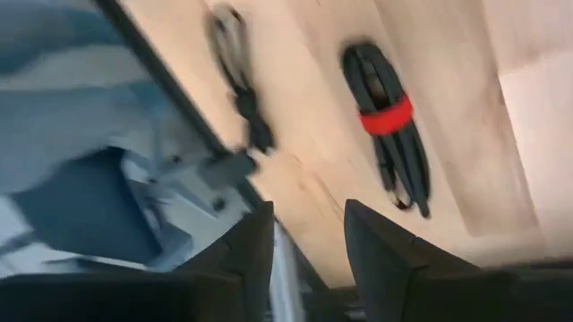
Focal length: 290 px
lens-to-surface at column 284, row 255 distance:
11.3 in
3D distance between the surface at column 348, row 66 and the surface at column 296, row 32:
1.5 in
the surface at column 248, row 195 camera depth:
10.1 in
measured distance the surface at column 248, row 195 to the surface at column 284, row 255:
3.0 in
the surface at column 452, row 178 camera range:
8.0 in
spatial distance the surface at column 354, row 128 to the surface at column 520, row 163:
4.2 in
